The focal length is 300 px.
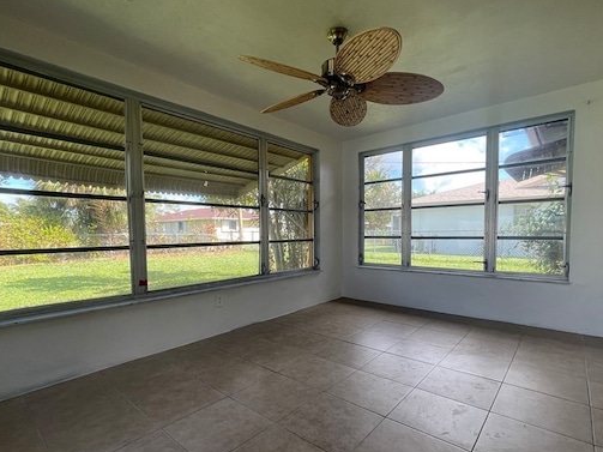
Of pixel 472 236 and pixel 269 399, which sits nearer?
pixel 269 399

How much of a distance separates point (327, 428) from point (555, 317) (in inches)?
132

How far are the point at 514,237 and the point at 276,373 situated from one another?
133 inches

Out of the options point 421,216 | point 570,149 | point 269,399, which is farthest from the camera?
point 421,216

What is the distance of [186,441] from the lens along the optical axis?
1.64 meters

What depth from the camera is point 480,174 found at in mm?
4095

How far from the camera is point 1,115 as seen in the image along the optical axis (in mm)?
2310

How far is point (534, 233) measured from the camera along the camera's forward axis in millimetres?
3704

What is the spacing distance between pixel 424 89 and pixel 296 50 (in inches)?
43.9

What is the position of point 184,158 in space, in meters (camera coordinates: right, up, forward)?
(-1.30, 0.73, 3.35)

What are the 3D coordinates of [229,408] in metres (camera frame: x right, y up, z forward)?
(-0.50, -1.27, 1.97)

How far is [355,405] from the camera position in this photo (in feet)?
6.53

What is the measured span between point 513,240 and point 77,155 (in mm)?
4858

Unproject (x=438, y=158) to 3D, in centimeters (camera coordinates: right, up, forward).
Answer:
(198, 95, 444)

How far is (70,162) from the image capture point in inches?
101

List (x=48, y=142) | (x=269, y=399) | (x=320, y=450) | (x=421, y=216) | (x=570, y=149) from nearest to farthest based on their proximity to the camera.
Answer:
(x=320, y=450)
(x=269, y=399)
(x=48, y=142)
(x=570, y=149)
(x=421, y=216)

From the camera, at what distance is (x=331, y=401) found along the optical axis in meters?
2.05

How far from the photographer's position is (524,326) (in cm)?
362

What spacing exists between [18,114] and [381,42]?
2.75 metres

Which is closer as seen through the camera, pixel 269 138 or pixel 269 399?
pixel 269 399

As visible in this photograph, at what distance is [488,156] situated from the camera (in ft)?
13.2

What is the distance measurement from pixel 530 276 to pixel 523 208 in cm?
85
